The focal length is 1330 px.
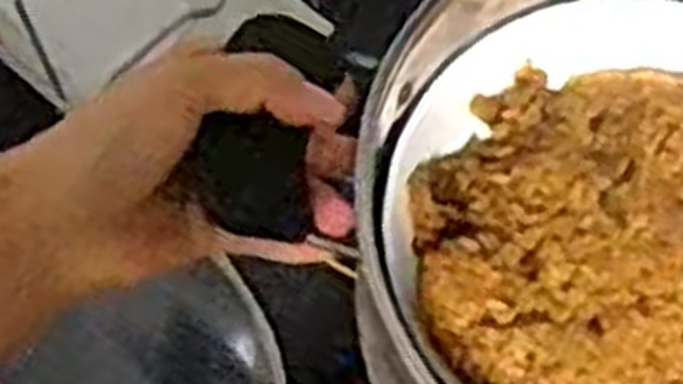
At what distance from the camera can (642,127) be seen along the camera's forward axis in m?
0.508

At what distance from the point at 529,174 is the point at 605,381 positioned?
85 millimetres

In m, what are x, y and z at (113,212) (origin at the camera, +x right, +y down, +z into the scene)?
(-0.075, 0.007, 0.442)

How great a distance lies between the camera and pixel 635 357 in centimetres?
46.2

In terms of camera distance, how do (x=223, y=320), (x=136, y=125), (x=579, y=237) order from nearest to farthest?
(x=136, y=125) < (x=579, y=237) < (x=223, y=320)

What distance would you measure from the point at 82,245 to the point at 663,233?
0.688ft

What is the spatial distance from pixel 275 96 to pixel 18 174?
3.41 inches

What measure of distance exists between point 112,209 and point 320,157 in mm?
81

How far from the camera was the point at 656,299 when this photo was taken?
47.5cm

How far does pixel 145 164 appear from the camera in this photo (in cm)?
43.7

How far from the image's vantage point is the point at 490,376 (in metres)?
0.456

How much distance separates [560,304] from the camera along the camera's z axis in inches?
18.29

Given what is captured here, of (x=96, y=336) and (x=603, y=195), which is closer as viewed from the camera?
(x=603, y=195)

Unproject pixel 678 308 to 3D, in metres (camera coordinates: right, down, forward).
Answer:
(0.122, 0.042, 0.473)

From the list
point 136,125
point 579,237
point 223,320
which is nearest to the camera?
point 136,125

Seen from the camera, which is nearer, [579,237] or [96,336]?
[579,237]

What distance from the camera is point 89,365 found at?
2.952ft

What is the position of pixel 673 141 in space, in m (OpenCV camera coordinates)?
(0.127, -0.019, 0.503)

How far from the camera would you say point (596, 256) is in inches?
18.92

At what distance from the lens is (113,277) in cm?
46.0

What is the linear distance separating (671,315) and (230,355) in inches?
16.99

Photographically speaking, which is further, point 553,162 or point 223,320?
point 223,320

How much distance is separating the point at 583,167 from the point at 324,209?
4.42 inches
